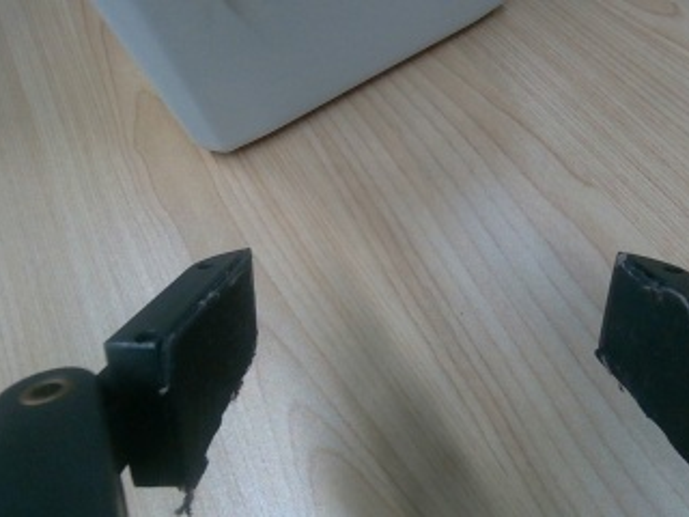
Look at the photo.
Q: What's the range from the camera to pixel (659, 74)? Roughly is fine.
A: From the viewpoint of this photo, pixel (659, 74) is 18 cm away.
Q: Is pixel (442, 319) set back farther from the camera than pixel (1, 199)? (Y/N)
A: N
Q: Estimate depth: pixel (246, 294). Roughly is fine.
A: Pixel (246, 294) has a depth from the camera of 10 cm.
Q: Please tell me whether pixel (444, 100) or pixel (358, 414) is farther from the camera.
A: In this photo, of pixel (444, 100) and pixel (358, 414), the more distant one is pixel (444, 100).
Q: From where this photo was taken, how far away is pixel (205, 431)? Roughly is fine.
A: Pixel (205, 431) appears at a camera distance of 8 cm.
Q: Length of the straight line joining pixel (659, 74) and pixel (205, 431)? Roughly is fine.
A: Measured in 3D, the distance from pixel (659, 74) to pixel (205, 431) is 21 cm.
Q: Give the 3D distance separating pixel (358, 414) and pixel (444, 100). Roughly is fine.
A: Straight-line distance, pixel (358, 414) to pixel (444, 100): 13 cm.
